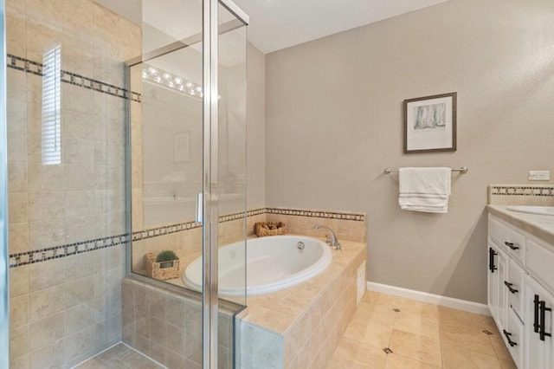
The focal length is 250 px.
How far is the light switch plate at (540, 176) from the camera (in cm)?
190.7
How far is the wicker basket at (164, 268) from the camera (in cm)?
164.2
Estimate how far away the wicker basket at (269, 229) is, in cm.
284.2
